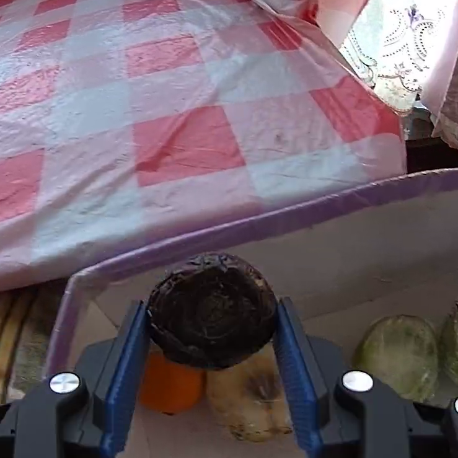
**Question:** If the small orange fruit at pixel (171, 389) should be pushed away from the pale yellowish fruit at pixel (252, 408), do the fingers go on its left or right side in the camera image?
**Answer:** right

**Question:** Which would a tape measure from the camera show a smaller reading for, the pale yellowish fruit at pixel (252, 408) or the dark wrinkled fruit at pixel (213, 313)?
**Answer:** the dark wrinkled fruit

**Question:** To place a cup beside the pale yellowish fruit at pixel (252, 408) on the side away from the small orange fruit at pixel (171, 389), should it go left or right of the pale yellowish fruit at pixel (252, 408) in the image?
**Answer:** right

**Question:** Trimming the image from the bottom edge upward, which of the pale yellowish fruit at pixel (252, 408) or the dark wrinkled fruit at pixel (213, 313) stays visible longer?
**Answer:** the dark wrinkled fruit

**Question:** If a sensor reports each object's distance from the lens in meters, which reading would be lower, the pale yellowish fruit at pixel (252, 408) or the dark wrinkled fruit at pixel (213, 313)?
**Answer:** the dark wrinkled fruit

